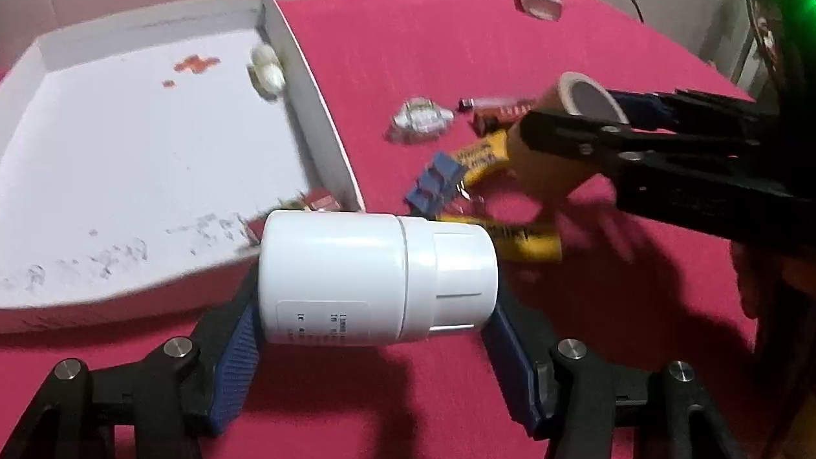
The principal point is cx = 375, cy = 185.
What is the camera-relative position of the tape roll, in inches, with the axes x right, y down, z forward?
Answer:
(3.2, -0.1, 6.8)
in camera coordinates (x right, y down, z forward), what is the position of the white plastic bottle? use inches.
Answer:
(0.0, 0.9, 3.5)
